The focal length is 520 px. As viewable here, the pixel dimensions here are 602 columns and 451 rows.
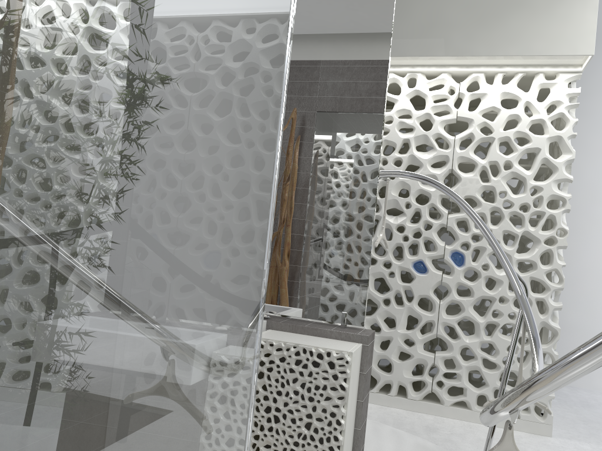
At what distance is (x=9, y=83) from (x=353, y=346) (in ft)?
7.06

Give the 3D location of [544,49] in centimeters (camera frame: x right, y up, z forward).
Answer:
(196, 142, 420)

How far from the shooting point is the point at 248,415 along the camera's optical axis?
41.1 inches

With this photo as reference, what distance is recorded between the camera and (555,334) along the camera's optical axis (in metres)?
4.44

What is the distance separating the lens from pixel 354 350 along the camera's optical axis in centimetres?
232

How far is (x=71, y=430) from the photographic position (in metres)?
0.55

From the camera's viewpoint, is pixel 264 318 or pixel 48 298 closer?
pixel 48 298

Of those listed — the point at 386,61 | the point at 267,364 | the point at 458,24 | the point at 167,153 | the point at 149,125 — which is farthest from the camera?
the point at 458,24

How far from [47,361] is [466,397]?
15.2ft

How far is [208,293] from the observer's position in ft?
2.70

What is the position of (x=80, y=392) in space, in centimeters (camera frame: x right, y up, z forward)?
(-23, -18, 55)

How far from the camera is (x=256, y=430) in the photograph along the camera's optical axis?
7.73 feet

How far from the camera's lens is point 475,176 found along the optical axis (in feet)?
15.3

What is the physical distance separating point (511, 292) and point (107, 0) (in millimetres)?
4591

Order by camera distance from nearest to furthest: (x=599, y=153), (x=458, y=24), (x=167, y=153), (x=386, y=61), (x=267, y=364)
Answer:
(x=167, y=153) → (x=267, y=364) → (x=386, y=61) → (x=458, y=24) → (x=599, y=153)

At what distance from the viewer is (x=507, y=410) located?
150 cm

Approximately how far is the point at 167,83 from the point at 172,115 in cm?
4

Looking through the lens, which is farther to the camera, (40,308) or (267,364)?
(267,364)

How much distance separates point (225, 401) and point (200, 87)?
0.54 meters

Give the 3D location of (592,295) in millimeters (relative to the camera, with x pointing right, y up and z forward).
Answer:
(3565, -858, 6368)

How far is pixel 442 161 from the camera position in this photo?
484 centimetres

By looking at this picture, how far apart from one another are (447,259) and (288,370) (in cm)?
275

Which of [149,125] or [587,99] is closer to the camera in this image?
[149,125]
